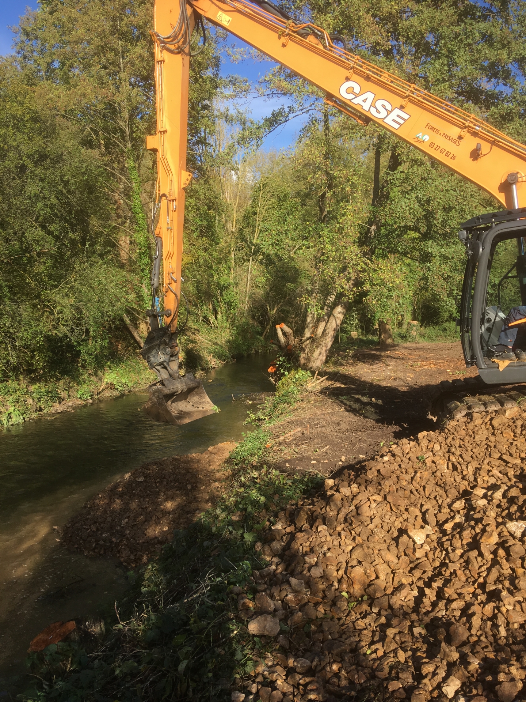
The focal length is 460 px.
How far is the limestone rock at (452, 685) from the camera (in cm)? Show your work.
Edge pixels: (456, 678), (444, 694)
Real span: about 11.2 cm
Span in pixels = sqrt((456 - 444)^2 + (694 - 678)^2) = 20 px
Distance = focal length * real span / span in pixels = 460 * 11.2 / 20 = 257.6 cm
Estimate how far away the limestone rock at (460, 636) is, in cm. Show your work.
Edge pixels: (457, 623), (457, 646)
Real span: about 14.5 cm
Span in pixels = 646 - 623 = 23 px
Distance = focal length * real span / span in pixels = 460 * 14.5 / 23 = 290.0 cm
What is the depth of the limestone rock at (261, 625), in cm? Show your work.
Edge pixels: (247, 625), (279, 625)
Real span: about 21.5 cm
Span in pixels = 279 - 247 = 32 px
Distance = focal length * real span / span in pixels = 460 * 21.5 / 32 = 309.1 cm
